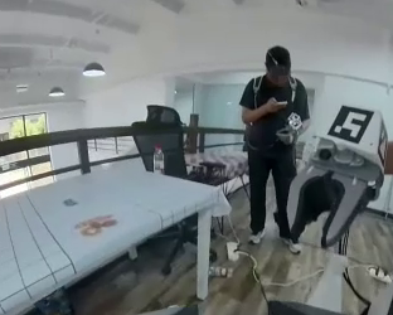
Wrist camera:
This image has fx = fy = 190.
Depth of the surface at (160, 68) from the viewer? (Unit: feet) No need to be exact.

Approximately 15 feet.

Please verify whether the lens is less than 2 feet from the surface at (286, 289). Answer yes or no.

No.

From the camera's point of view, is the surface at (349, 127) or the surface at (367, 228) farther away?

Farther: the surface at (367, 228)

Depth check: which is nearer the camera, the surface at (88, 252) or the surface at (270, 119)?

The surface at (88, 252) is nearer.

